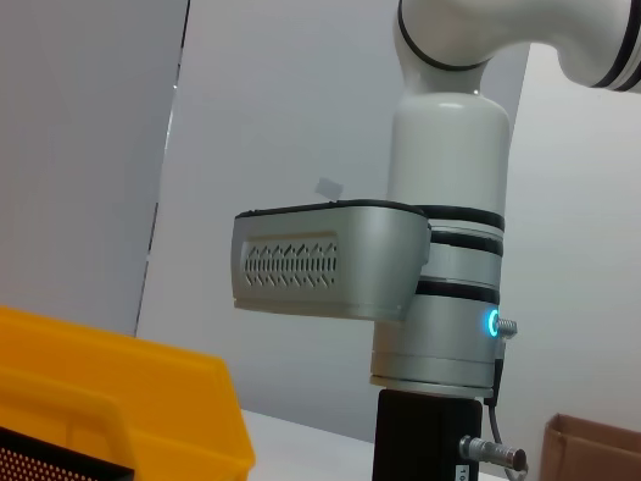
Query: Okay, how far behind the spot at pixel (193, 112) does the spot at pixel (597, 131) sit?
1. 290.9 centimetres
2. 425.5 centimetres
3. 136.0 centimetres
4. 198.9 centimetres
Result: 4. 198.9 centimetres
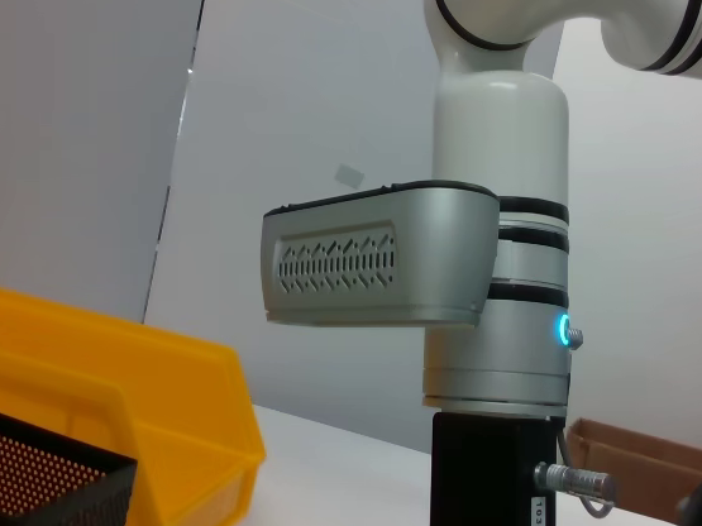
Query: Okay, how far behind the yellow trash can at (100, 387) does the spot at pixel (338, 163) sit?
1. 51.0 centimetres
2. 166.6 centimetres
3. 75.7 centimetres
4. 112.3 centimetres
Result: 1. 51.0 centimetres
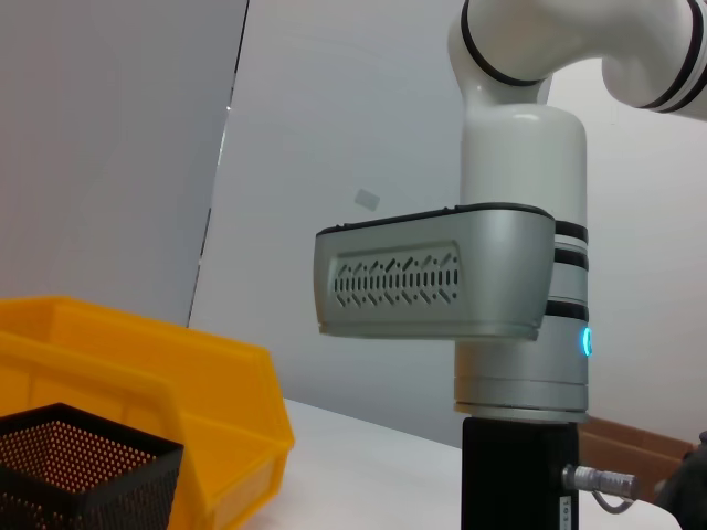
Query: Okay, how far behind the trash can at (144, 374) does the spot at pixel (310, 173) sit?
1. 33.7 centimetres
2. 50.7 centimetres
Result: 2. 50.7 centimetres
